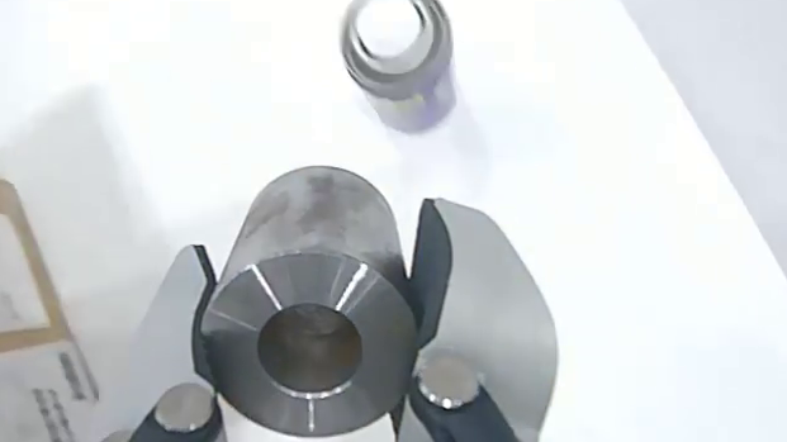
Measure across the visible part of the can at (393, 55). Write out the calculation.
Actual span ~ 4.3 cm
Edges: (344, 58), (452, 53)
Span in pixels = sqrt((452 - 344)**2 + (58 - 53)**2) = 108 px
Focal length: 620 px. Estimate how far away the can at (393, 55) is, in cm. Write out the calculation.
Distance = focal length * actual span / span in pixels = 620 * 4.3 / 108 = 24.7 cm
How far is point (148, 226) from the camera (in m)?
0.377
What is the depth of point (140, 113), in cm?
37.8
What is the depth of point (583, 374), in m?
0.316
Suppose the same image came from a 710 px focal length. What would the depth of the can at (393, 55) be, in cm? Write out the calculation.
Distance = focal length * actual span / span in pixels = 710 * 4.3 / 108 = 28.3 cm
